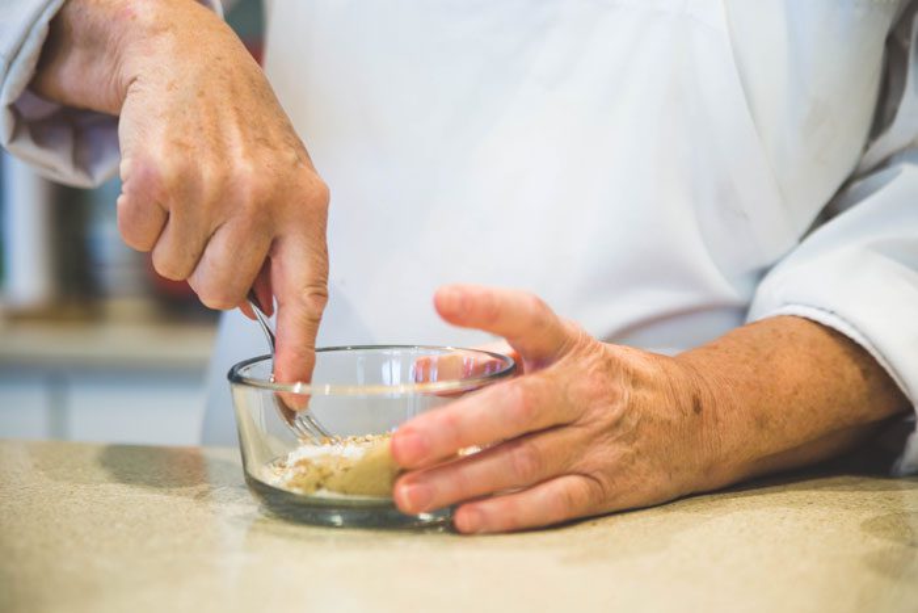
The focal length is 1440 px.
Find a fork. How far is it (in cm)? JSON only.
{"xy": [286, 412], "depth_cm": 63.1}
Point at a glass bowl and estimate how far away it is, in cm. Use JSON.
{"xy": [349, 414], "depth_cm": 63.2}
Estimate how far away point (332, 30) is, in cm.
86.3
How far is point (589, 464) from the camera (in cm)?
63.9
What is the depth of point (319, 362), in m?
0.694
